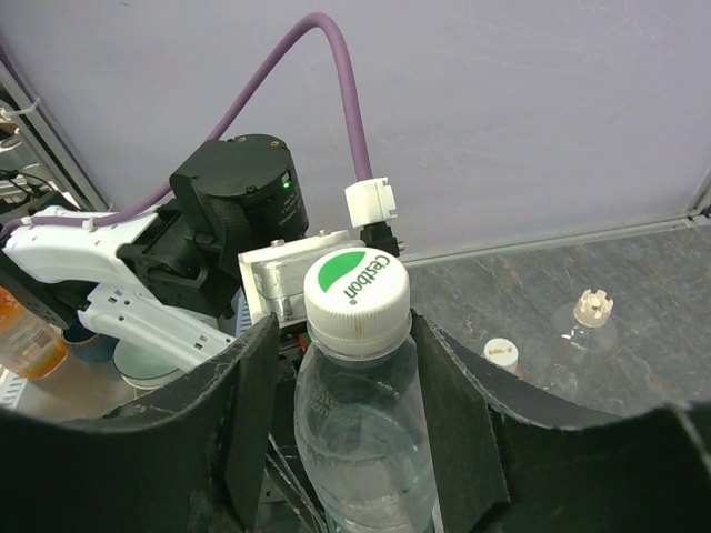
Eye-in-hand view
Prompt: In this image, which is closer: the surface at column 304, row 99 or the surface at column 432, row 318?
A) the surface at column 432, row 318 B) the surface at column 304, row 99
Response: B) the surface at column 304, row 99

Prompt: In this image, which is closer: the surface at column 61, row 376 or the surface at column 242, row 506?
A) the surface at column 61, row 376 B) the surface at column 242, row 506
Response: B) the surface at column 242, row 506

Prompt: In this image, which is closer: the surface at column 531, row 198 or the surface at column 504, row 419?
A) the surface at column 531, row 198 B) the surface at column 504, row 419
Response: B) the surface at column 504, row 419

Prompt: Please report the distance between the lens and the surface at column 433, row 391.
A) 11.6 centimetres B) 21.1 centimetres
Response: A) 11.6 centimetres

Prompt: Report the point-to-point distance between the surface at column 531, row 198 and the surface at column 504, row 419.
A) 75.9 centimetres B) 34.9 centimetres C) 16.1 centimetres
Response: A) 75.9 centimetres

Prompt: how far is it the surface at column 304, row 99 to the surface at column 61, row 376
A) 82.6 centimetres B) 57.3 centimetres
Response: B) 57.3 centimetres

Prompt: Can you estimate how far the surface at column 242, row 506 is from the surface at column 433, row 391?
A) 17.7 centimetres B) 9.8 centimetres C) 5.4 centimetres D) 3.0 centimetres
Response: C) 5.4 centimetres

